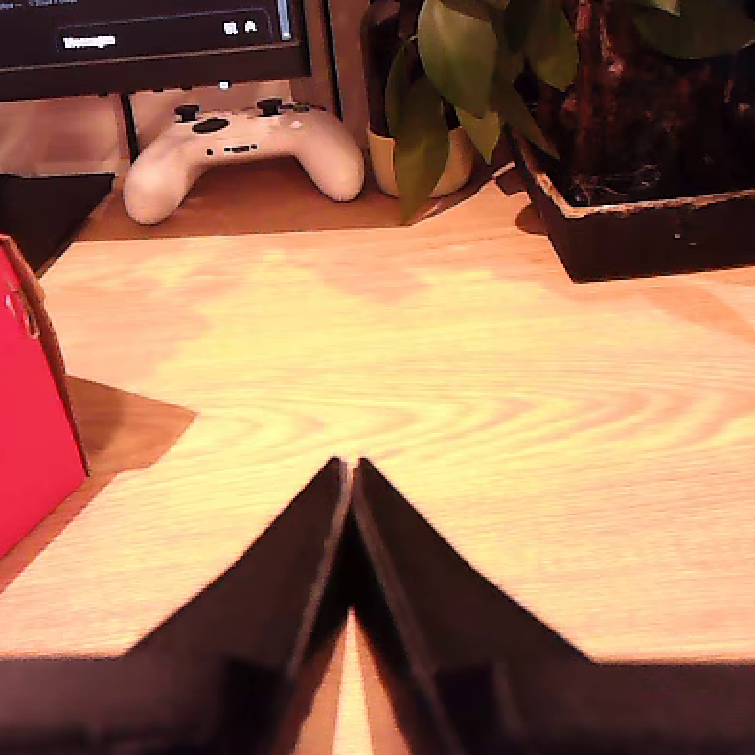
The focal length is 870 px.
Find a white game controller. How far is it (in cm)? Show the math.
Position in the image: (274, 131)
Endpoints: (131, 169), (356, 142)
Span in the image = sqrt((356 - 131)**2 + (169 - 142)**2) = 227 px
Actual span ~ 14.9 cm
Depth = focal length * actual span / span in the image = 870 * 14.9 / 227 = 57.1 cm
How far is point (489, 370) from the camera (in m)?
0.39
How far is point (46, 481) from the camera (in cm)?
34.0
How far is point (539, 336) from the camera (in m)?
0.41
